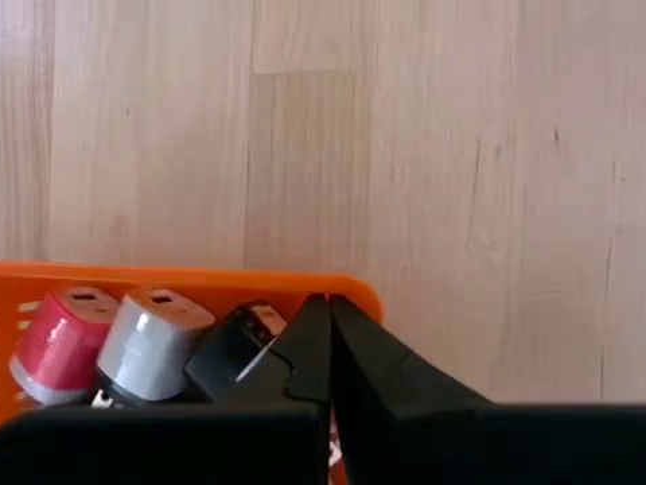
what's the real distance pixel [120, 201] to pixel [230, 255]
5.3 cm

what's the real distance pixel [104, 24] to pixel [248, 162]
8.9 cm

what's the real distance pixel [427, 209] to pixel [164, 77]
11.4 cm

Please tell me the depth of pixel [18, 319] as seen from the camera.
15.9 cm

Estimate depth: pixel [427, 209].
15.2 cm

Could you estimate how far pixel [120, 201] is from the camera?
17.3 cm

